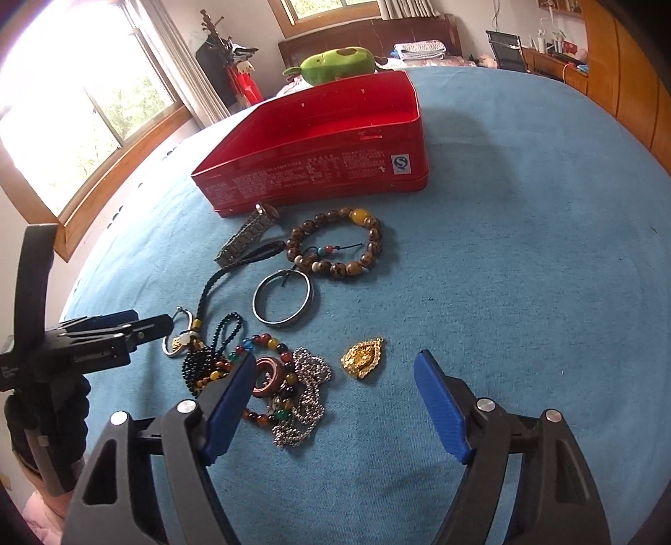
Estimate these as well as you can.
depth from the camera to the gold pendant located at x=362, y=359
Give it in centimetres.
14.7 cm
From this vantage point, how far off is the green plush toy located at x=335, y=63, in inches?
16.9 in
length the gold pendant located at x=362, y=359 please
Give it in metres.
0.030 m
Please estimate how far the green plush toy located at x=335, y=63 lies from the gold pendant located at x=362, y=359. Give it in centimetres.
61.9 cm
